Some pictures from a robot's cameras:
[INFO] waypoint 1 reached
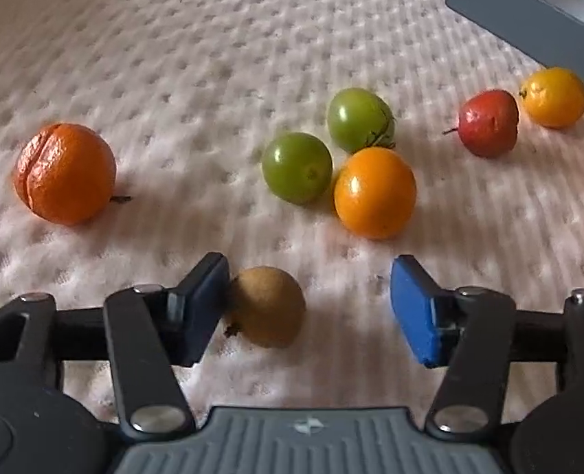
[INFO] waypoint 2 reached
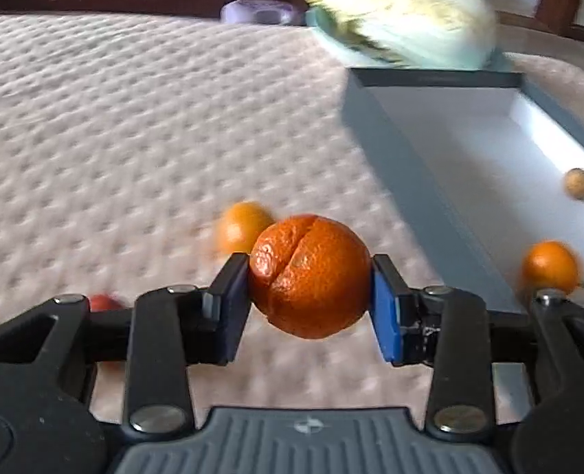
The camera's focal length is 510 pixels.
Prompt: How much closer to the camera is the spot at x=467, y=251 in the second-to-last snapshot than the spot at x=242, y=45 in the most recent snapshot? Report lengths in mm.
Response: 264 mm.

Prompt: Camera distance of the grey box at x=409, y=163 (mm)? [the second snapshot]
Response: About 287 mm.

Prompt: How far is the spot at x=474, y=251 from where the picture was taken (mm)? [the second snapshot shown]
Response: About 233 mm.

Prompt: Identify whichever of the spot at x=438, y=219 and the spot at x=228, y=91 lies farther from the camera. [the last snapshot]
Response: The spot at x=228, y=91.

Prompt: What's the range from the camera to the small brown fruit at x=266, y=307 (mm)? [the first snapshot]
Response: About 147 mm.

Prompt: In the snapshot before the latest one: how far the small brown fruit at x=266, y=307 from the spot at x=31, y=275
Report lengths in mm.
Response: About 88 mm.

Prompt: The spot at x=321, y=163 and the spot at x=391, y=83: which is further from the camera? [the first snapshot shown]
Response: The spot at x=391, y=83.

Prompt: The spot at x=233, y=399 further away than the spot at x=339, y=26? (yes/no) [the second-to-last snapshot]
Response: No.

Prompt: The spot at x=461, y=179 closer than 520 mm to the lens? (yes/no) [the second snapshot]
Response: Yes.

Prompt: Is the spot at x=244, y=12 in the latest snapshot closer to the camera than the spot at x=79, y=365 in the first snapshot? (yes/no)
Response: No.

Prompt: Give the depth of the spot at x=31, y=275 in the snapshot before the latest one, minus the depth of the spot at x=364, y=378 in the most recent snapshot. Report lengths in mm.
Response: -56 mm.

